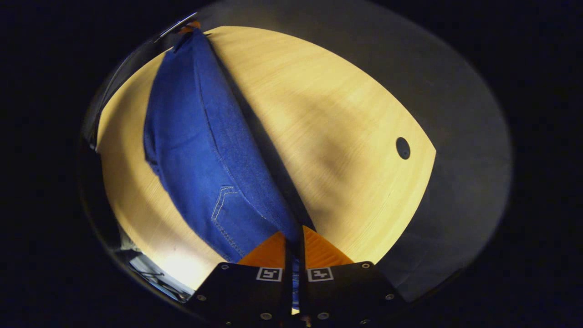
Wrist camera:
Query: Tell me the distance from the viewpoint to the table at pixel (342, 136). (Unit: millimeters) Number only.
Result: 207
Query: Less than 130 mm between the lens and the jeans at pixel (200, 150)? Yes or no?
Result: no
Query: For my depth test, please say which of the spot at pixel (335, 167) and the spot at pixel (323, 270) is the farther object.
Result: spot at pixel (335, 167)
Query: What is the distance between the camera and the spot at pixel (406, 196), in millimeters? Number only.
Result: 219
